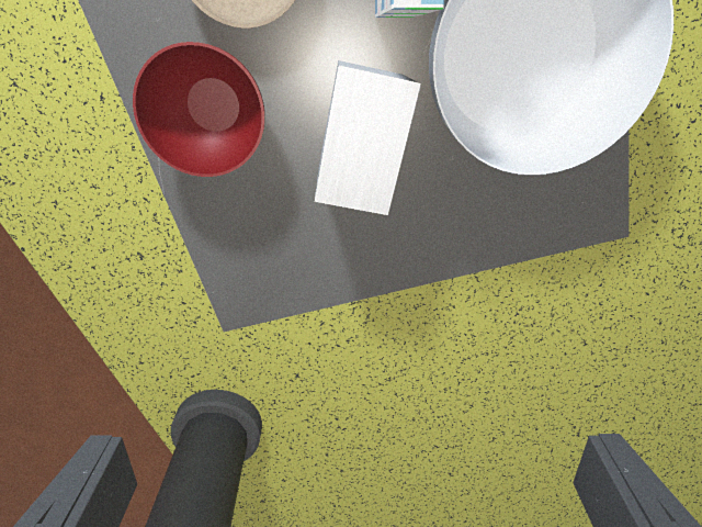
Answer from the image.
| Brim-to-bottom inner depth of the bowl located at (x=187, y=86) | 4 cm |
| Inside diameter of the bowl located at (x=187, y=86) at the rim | 8 cm |
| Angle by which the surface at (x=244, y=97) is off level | 47 degrees |
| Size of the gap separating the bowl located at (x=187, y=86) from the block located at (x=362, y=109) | 4 cm |
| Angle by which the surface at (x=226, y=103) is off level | 0 degrees |
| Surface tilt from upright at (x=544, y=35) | 90 degrees |
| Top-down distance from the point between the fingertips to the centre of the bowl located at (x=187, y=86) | 10 cm |
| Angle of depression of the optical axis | 65 degrees |
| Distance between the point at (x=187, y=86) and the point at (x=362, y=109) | 15 cm |
